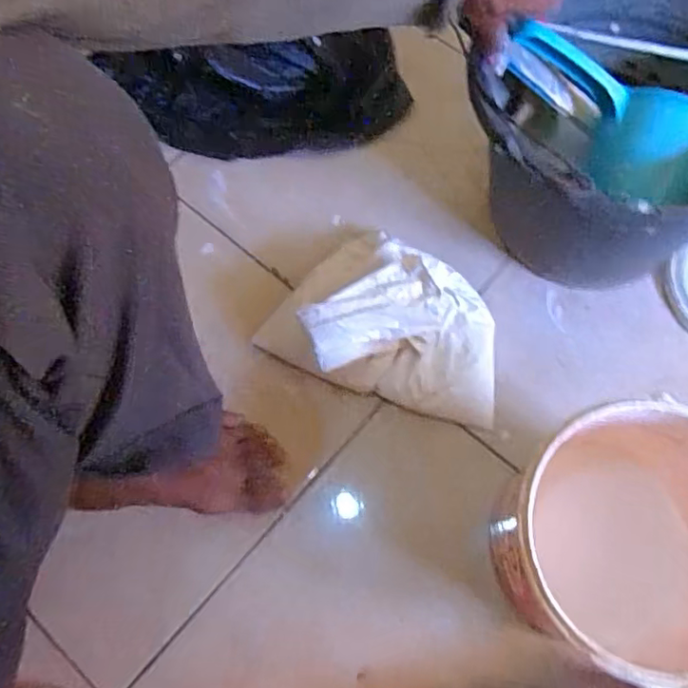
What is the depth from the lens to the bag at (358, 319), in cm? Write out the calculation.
Edge pixels: (268, 317), (494, 421)
True size across the view ≈ 25.1 cm
Size in pixels = √((494 − 268)² + (421 − 317)²) = 249 px
Focal length ≈ 600 px
Depth = focal length × true size / size in pixels = 600 × 25.1 / 249 = 60.5 cm
